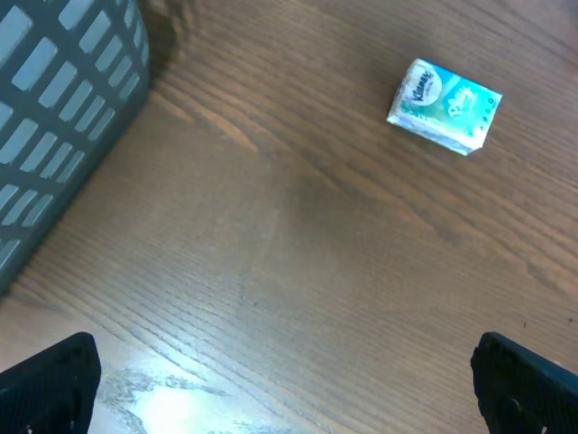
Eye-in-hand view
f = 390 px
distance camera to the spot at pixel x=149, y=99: 0.332 meters.
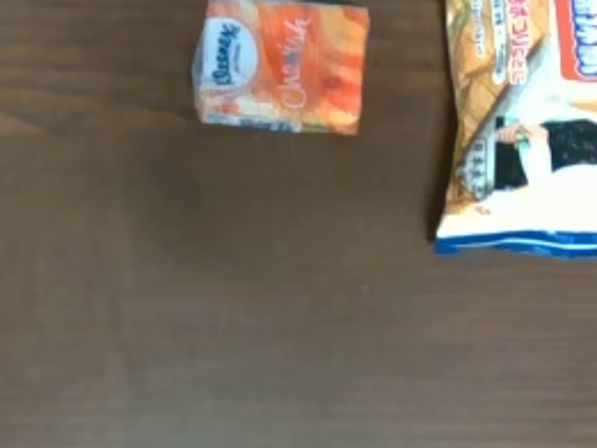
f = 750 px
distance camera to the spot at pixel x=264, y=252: 0.346 meters.
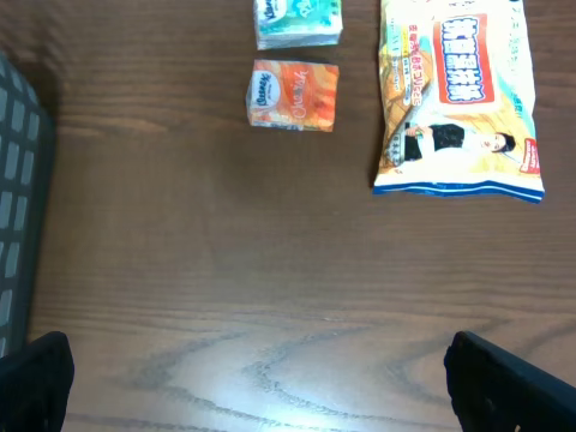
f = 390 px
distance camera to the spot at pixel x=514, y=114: 0.320 meters.
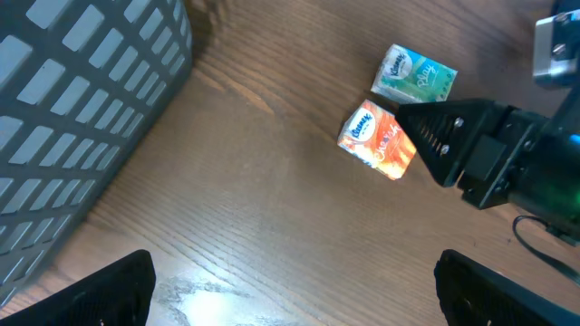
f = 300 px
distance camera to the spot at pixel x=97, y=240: 0.306 meters.
